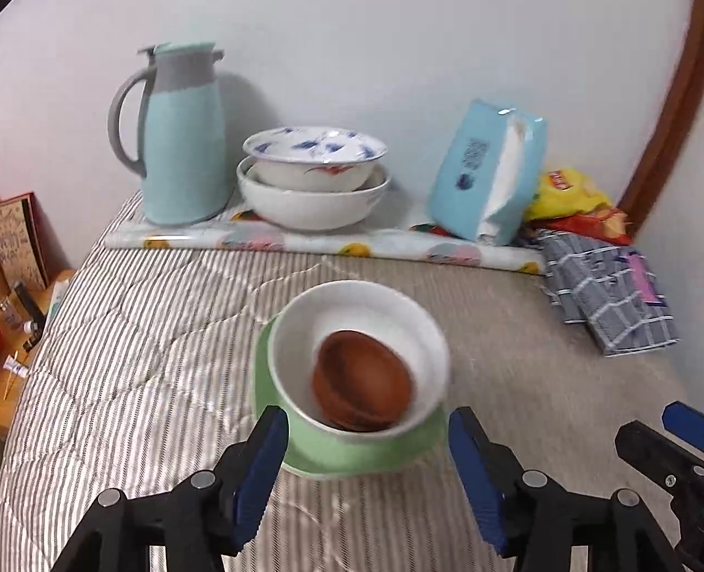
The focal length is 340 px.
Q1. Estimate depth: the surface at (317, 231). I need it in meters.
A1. 0.398 m.

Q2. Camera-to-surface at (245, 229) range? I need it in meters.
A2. Around 0.395 m.

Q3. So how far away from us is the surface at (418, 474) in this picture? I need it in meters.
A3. It's roughly 0.233 m from the lens.

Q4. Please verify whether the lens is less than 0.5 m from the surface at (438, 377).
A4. Yes.

